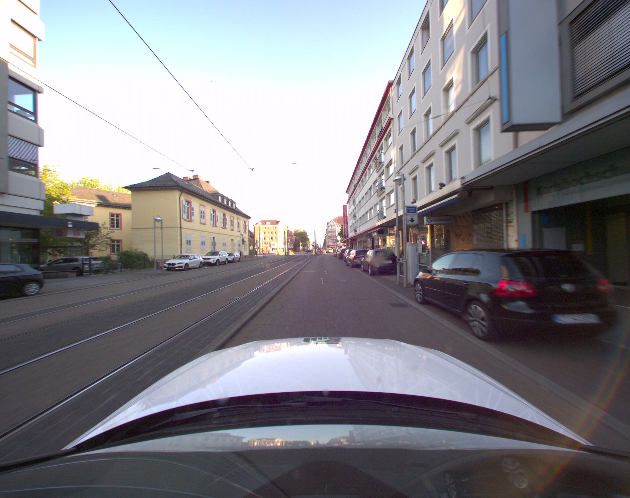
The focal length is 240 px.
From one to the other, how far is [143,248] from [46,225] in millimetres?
15161

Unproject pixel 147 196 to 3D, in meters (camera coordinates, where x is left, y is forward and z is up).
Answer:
(19.52, 26.79, 5.71)

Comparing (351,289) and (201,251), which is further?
(201,251)

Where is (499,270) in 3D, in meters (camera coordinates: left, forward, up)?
(-2.72, 3.56, -0.34)

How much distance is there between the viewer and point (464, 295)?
13.6ft

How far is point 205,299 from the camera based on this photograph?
7141 millimetres

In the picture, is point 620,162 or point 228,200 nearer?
point 620,162

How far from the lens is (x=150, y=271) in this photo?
20.5 metres

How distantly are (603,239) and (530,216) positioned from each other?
2.37 metres

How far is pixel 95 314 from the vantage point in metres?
5.80

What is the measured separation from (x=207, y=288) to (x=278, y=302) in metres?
4.06

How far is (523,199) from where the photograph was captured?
7.55m

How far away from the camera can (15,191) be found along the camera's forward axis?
505 inches

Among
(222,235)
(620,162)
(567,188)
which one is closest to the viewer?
(620,162)

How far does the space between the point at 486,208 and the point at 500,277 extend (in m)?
7.36

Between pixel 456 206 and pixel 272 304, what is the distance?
8.84m

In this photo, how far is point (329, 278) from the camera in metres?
12.3

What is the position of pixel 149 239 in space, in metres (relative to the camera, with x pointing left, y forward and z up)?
(19.26, 26.76, 0.87)

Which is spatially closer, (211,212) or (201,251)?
(201,251)

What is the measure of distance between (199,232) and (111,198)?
1832 centimetres

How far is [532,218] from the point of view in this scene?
24.2 feet

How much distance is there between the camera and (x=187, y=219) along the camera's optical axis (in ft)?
95.1

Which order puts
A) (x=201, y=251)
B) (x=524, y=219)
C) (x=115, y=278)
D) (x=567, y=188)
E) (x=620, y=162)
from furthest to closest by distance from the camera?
1. (x=201, y=251)
2. (x=115, y=278)
3. (x=524, y=219)
4. (x=567, y=188)
5. (x=620, y=162)
